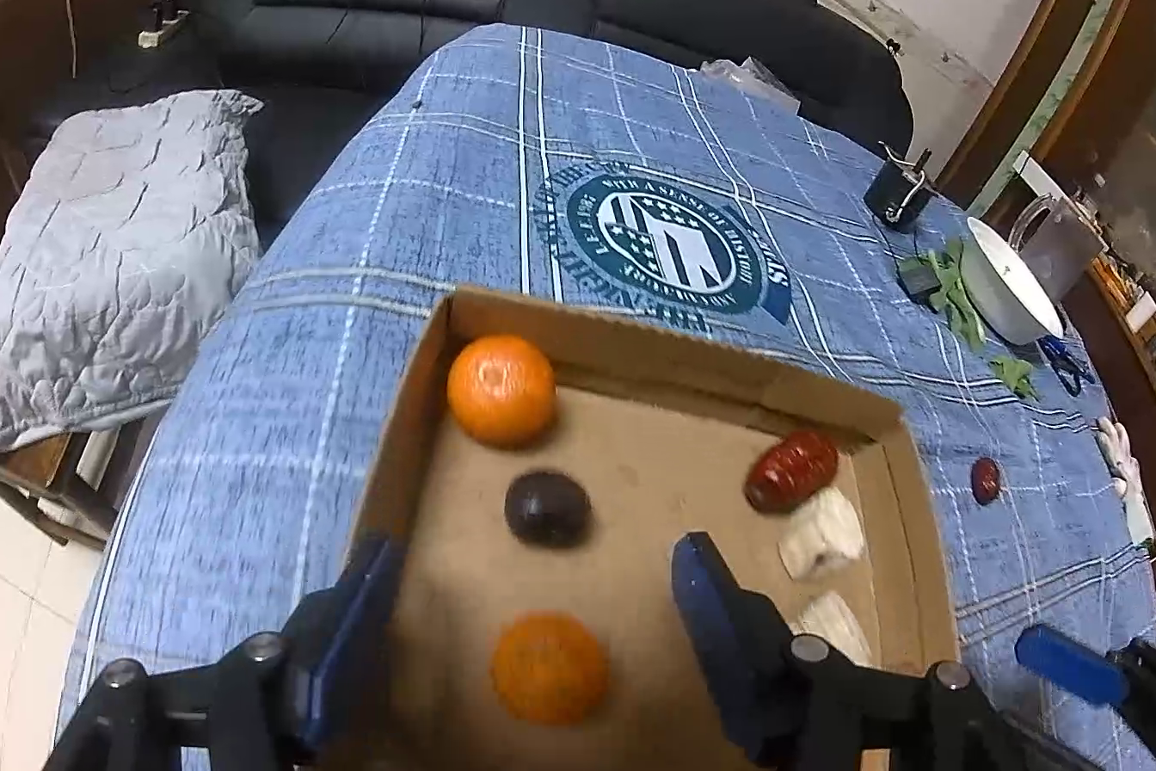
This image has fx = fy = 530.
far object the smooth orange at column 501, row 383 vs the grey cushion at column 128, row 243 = The grey cushion
